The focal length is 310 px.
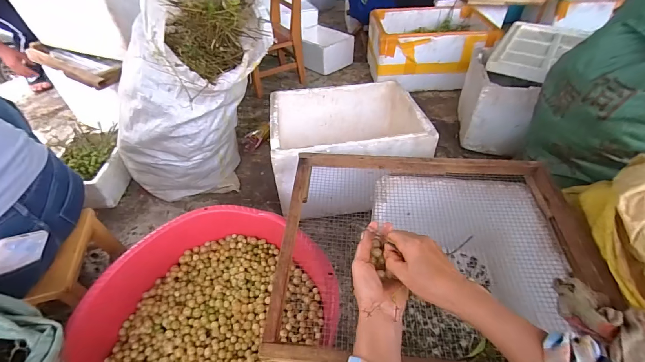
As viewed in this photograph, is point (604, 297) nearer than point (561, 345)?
No

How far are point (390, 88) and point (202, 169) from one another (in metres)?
0.720

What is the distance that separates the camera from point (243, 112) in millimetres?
1547

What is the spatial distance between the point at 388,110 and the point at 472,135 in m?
0.365

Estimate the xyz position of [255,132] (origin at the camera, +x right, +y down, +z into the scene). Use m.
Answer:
(-0.291, -0.211, 1.352)

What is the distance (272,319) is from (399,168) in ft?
1.462

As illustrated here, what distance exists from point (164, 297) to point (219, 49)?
2.128ft

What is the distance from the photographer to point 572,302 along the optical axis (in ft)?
1.648

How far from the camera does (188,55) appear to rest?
77.5cm

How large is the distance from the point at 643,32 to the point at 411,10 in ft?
4.079

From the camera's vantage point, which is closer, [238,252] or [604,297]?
[604,297]

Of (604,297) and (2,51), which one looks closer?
(604,297)

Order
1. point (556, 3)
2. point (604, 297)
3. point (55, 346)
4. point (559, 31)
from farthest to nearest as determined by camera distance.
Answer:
point (556, 3), point (559, 31), point (604, 297), point (55, 346)

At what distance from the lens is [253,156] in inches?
50.79

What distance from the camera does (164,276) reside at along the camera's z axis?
73.2 centimetres

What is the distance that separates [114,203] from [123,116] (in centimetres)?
35.3

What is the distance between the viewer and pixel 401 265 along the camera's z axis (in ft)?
1.277

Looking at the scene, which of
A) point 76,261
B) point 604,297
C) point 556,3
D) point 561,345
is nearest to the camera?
point 561,345

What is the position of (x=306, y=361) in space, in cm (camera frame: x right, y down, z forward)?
(-2.4, 26.7, 45.8)

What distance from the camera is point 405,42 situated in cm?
149.0

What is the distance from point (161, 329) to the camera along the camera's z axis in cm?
63.6

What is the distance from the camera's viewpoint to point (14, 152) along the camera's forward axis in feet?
2.016

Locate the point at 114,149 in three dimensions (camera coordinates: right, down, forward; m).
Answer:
(-0.756, -0.116, 1.129)
